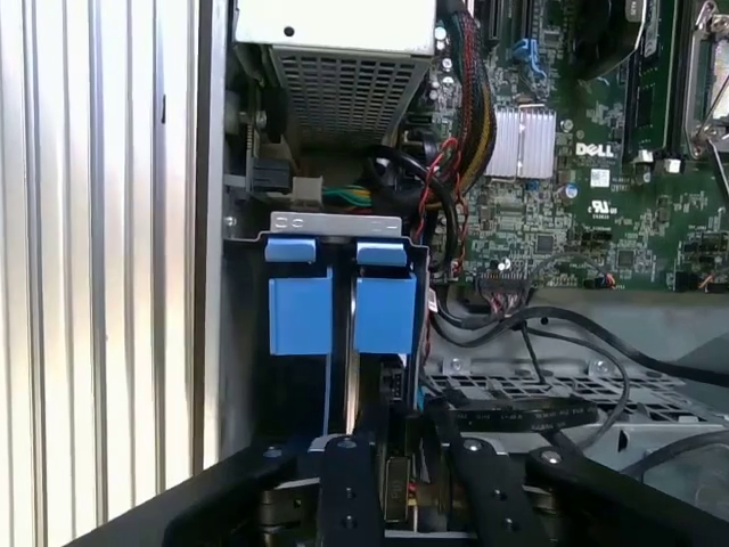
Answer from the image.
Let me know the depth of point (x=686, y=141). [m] The camera sees point (x=686, y=141) at a depth of 0.299 m.
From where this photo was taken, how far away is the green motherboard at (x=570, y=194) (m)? The depth of the green motherboard at (x=570, y=194) is 0.289 m.
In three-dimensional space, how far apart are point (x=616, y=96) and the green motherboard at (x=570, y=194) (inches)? The distance of point (x=616, y=96) from the green motherboard at (x=570, y=194) is about 2.9 in.
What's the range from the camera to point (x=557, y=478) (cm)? Looking through the camera, point (x=557, y=478) is about 9.1 cm away.
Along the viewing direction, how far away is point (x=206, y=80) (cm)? Looking through the camera, point (x=206, y=80) is about 13.3 cm away.
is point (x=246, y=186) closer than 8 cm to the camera no
